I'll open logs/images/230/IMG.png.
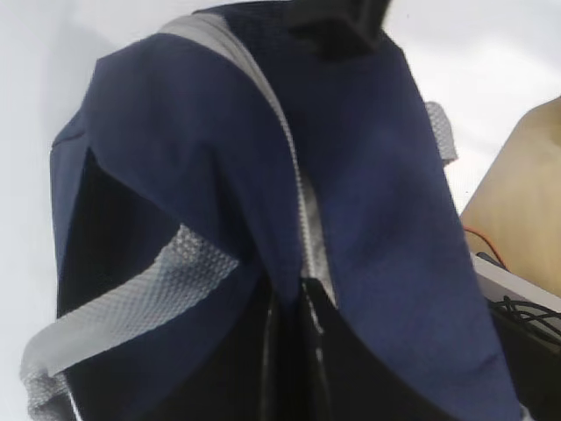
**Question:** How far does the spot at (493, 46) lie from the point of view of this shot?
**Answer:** 15 inches.

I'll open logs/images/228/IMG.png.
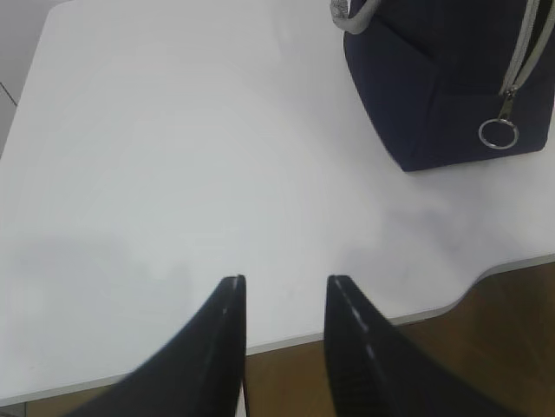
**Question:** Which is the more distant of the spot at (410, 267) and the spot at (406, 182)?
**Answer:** The spot at (406, 182).

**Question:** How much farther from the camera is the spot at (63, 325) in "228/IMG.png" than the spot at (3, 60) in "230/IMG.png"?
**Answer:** 2 inches.

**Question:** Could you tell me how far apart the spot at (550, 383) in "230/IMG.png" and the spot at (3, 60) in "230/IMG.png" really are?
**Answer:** 28 inches.

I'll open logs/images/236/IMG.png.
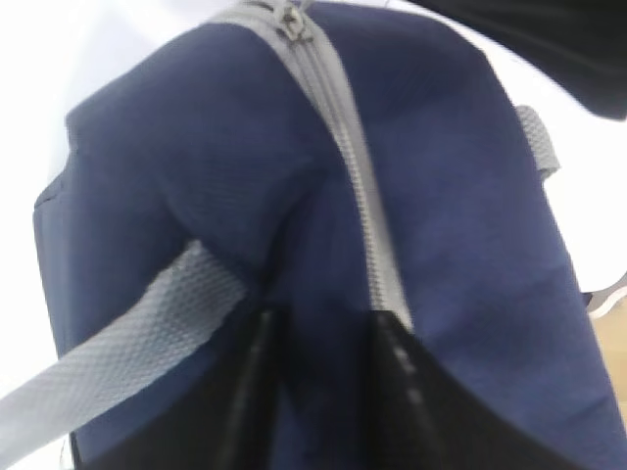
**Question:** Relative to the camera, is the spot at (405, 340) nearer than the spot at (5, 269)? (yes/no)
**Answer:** Yes.

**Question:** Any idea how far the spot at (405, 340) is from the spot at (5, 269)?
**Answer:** 11 inches.

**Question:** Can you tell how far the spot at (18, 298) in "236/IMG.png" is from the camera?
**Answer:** 11 inches.

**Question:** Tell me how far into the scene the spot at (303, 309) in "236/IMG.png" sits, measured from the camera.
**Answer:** 4 inches.

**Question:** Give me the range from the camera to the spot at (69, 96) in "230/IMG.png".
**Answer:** 12 inches.

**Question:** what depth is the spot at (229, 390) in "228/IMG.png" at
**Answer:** 4 inches.

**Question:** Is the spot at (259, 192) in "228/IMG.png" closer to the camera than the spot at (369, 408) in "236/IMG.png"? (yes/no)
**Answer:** No.

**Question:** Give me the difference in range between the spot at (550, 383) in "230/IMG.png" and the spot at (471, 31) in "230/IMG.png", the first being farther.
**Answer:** 8 inches.

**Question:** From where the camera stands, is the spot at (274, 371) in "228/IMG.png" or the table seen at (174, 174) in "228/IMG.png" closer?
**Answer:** The spot at (274, 371) in "228/IMG.png".

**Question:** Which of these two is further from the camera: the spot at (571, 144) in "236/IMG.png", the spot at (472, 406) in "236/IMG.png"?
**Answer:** The spot at (571, 144) in "236/IMG.png".

